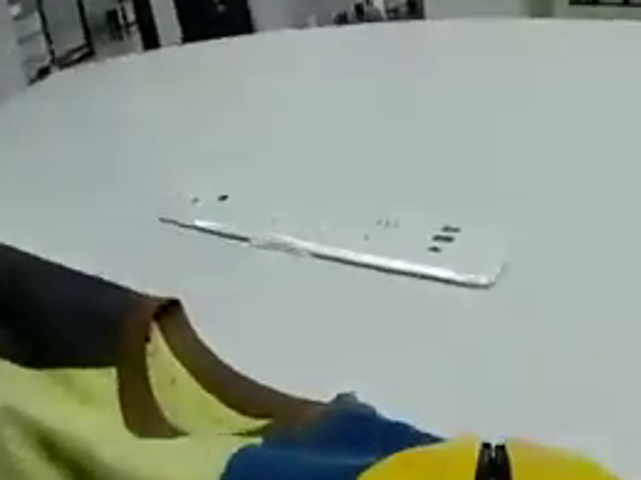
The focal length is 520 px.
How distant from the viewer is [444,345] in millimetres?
238

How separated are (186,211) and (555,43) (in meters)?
0.468

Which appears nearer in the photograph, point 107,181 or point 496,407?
point 496,407

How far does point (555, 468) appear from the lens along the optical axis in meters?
0.088

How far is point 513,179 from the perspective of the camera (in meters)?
0.336

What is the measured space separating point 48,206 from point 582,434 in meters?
0.563

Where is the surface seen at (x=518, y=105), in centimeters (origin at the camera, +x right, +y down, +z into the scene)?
(17.4, -12.1, 43.0)

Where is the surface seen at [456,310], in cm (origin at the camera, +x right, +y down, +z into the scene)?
(6.7, 3.6, 25.4)

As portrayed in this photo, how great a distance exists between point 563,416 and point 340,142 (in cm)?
32.4

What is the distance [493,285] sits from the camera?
25.8 centimetres

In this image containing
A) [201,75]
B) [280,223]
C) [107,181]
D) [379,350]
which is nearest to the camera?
[379,350]

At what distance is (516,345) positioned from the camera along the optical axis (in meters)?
0.223

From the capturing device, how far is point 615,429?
0.170 meters

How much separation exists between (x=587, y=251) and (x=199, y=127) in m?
0.471

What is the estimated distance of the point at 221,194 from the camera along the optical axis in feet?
1.425

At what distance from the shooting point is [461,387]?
215 millimetres

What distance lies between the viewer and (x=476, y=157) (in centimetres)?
37.4

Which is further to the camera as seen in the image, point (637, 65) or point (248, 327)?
point (637, 65)

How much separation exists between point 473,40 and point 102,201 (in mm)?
496

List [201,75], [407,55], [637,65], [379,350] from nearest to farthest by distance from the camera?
[379,350] < [637,65] < [407,55] < [201,75]

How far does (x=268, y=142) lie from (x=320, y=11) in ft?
8.430

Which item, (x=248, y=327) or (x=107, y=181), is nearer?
(x=248, y=327)

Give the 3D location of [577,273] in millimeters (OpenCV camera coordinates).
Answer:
(132, 19, 246)
